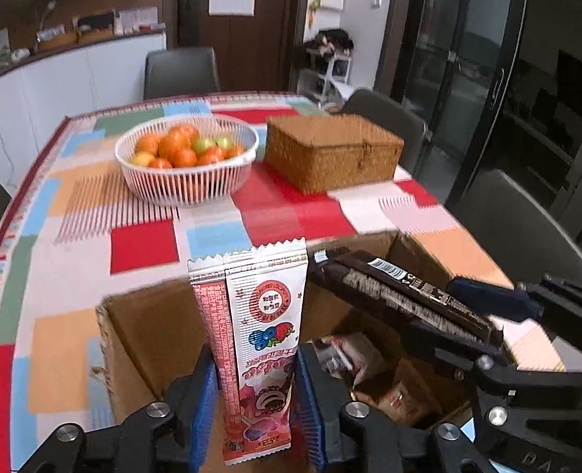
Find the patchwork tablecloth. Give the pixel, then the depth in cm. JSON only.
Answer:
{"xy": [140, 245], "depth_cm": 39.1}

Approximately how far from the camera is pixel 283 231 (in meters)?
0.455

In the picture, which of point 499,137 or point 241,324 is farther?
point 499,137

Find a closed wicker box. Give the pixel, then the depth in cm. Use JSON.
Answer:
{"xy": [331, 152], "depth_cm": 50.5}

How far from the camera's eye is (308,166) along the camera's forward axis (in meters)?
0.509

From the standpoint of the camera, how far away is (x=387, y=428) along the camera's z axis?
64mm

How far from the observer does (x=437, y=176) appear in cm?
163.6

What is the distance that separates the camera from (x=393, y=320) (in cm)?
14.3

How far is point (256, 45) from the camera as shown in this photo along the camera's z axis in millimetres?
2039

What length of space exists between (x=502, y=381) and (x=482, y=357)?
0.63 inches

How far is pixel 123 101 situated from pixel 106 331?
1852 millimetres

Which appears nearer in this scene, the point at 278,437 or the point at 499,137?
the point at 278,437

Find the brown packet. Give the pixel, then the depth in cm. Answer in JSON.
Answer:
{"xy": [391, 292], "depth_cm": 15.3}

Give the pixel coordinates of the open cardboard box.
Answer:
[133,365]

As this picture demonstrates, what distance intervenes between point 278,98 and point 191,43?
1404mm

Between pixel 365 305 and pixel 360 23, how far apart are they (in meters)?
2.241

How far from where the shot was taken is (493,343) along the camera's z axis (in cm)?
12.9

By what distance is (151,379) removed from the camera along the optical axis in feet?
0.696

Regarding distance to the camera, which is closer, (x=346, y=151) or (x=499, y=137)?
(x=346, y=151)

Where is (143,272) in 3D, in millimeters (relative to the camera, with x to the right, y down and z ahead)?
(-185, 42, 356)

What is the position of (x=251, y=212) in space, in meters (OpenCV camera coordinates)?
(-0.062, -0.038, 0.478)
